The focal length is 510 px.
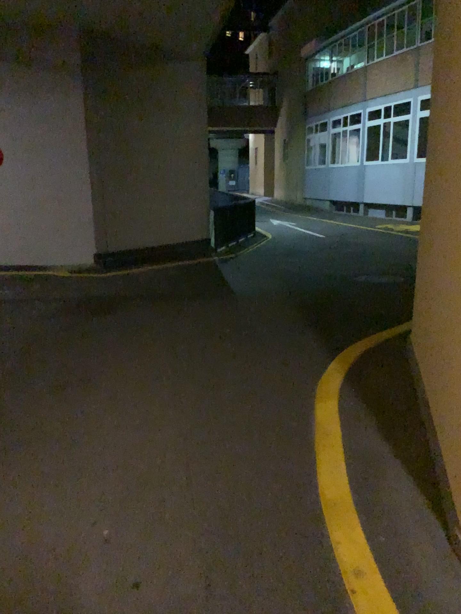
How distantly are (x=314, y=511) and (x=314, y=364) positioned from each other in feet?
6.15

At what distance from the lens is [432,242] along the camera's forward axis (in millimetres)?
3457

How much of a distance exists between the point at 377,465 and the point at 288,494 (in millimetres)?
535

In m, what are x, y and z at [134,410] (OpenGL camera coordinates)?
(-0.62, -0.72, -3.33)

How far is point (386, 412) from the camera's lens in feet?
10.6

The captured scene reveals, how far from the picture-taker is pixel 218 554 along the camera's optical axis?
207 centimetres

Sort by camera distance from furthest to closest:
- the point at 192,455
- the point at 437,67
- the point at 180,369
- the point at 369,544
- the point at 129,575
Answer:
the point at 180,369
the point at 437,67
the point at 192,455
the point at 369,544
the point at 129,575

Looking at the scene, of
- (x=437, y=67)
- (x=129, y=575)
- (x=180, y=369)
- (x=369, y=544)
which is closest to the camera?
(x=129, y=575)

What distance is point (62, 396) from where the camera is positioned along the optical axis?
3.56 meters

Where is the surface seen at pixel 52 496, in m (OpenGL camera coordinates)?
(-0.84, -0.94, -2.43)

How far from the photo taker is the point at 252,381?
3.80m

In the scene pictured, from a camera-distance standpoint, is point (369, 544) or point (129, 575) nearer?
point (129, 575)

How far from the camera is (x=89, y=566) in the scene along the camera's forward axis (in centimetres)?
201

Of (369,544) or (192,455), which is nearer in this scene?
(369,544)

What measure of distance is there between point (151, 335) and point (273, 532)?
292cm

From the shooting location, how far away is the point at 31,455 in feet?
9.14

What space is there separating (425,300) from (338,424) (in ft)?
3.73

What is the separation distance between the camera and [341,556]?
2041mm

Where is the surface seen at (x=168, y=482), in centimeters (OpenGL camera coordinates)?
(-31, -91, -255)

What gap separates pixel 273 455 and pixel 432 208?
6.53ft

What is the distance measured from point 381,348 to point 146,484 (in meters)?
2.68

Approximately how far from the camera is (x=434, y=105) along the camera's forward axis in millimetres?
3256

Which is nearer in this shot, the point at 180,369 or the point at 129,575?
the point at 129,575
